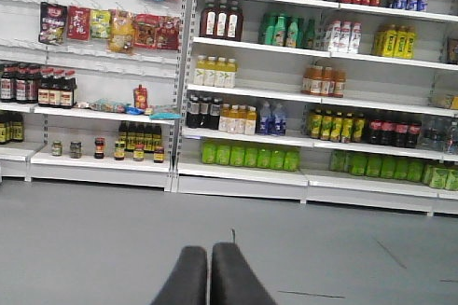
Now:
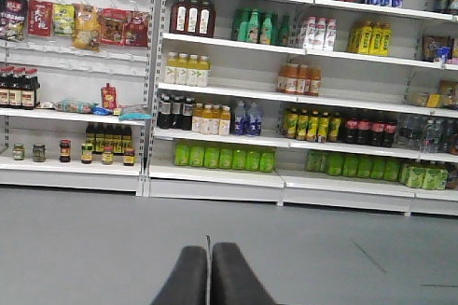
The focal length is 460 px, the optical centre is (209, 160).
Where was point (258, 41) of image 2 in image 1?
[284, 44]
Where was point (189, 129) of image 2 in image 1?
[216, 128]
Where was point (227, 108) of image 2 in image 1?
[252, 109]
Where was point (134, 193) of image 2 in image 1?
[163, 189]
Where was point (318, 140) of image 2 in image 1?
[342, 140]
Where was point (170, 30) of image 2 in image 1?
[199, 34]
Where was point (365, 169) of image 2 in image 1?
[388, 169]
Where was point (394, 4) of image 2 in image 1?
[418, 8]
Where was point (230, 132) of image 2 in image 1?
[256, 132]
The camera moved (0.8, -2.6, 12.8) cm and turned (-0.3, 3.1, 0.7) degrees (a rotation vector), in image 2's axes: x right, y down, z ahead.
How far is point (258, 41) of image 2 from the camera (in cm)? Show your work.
Match in image 1: (284, 44)
Lens distortion: small
With the camera's turn undone = (284, 44) rotated by (0.3, -3.1, -0.7) degrees = (257, 42)
Disparity in x = 257 - 258 = -1 px, too small to triangulate
Estimated depth ≈ 271.4 cm
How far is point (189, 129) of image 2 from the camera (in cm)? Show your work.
Match in image 1: (216, 128)
Lens distortion: small
With the camera's turn undone = (216, 128) rotated by (0.3, -3.1, -0.7) degrees = (191, 126)
Disparity in y = 126 - 129 = -3 px, too small to triangulate
Estimated depth ≈ 285.8 cm
